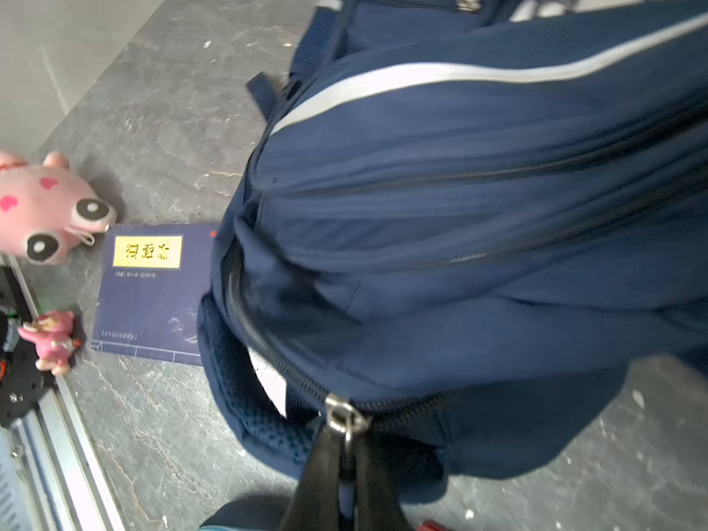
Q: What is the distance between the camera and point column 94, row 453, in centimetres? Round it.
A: 30 centimetres
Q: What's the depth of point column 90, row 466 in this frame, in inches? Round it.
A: 12 inches
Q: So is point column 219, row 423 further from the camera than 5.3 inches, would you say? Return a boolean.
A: True
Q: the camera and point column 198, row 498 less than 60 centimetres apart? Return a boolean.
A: True
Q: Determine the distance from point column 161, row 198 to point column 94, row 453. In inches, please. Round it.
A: 10 inches
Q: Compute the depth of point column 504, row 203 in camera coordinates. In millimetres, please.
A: 120 millimetres
